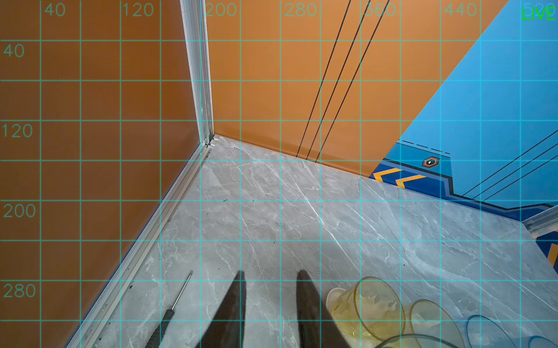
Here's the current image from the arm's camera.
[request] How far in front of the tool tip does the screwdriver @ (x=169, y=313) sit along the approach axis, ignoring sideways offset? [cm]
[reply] 15.7
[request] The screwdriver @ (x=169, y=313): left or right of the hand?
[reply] left
